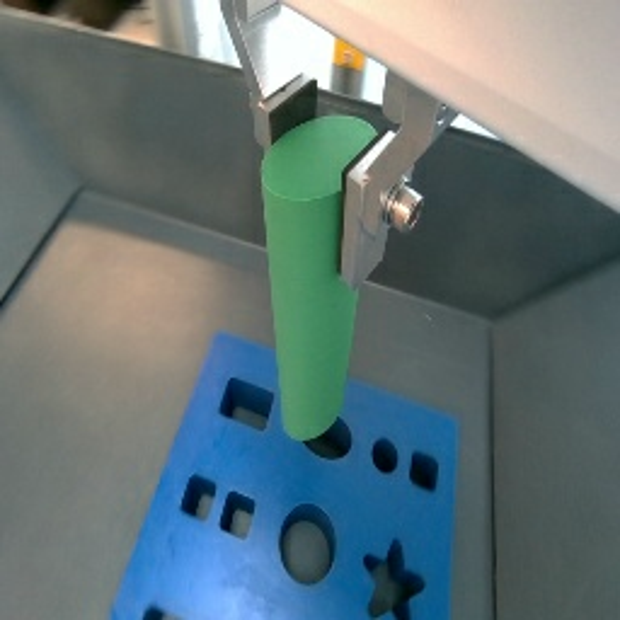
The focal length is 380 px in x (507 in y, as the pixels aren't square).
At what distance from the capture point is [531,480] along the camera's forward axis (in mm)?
330

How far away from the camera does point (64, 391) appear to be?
0.376m

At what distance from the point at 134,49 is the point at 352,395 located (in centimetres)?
33.2

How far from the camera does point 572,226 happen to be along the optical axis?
1.160 feet

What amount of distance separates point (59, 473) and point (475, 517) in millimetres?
383

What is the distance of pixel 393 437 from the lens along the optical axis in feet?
1.055

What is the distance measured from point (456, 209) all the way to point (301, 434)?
0.257 m

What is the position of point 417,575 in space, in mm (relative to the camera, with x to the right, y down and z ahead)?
(85, 148, 278)

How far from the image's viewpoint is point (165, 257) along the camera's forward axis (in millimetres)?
455

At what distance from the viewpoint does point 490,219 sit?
37.4 cm

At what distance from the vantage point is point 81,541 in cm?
32.0

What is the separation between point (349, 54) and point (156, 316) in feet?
0.962

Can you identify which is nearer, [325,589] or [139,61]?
[325,589]

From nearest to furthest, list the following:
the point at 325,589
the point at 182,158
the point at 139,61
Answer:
1. the point at 325,589
2. the point at 139,61
3. the point at 182,158

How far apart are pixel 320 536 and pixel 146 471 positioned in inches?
6.52

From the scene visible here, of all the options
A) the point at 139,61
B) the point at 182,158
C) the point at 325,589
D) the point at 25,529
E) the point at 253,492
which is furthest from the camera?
the point at 182,158

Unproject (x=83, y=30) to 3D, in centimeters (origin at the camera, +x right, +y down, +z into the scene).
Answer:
(-22.3, -21.3, 38.0)

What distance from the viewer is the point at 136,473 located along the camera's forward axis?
346mm

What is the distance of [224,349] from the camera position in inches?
13.76

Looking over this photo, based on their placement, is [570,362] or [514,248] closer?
[570,362]

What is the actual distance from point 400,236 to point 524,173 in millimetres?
124

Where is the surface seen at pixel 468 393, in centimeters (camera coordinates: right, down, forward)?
(17.5, 6.7, 39.9)

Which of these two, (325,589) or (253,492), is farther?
(253,492)
